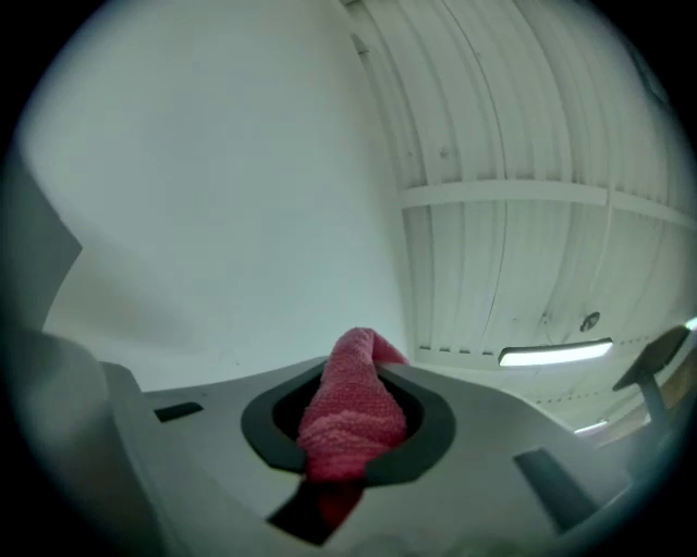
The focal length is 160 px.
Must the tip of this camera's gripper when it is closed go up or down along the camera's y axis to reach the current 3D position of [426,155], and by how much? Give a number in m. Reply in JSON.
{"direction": "up", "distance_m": 0.822}

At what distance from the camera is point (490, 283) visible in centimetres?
103.5

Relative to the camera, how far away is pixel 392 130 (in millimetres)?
819

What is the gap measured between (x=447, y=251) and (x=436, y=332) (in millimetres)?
875

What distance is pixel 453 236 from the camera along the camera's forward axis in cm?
101.5

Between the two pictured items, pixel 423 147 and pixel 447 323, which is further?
pixel 447 323

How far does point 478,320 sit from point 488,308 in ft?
0.52

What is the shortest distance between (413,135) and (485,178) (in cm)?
51.5

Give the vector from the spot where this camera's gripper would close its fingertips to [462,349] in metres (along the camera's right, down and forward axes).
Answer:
(1.223, 0.715, 1.374)

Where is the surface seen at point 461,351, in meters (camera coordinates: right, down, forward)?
(1.224, 0.805, 1.503)

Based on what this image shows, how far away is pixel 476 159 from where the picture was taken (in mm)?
699

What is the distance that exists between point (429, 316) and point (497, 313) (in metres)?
0.61

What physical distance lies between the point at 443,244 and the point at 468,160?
578 millimetres

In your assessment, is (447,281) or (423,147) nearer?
(423,147)

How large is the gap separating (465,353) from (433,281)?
100.9 cm

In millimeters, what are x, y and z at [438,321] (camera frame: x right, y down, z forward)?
(857, 415, 1438)

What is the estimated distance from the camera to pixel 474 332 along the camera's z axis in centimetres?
131.5

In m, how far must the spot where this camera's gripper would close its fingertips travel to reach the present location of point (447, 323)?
1.65

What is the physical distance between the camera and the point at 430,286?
129.1cm

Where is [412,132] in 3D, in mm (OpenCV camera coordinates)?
(392, -909, 782)

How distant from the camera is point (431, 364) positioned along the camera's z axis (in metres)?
1.74

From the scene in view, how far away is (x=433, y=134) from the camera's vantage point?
0.74 m

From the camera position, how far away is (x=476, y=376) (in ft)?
5.33
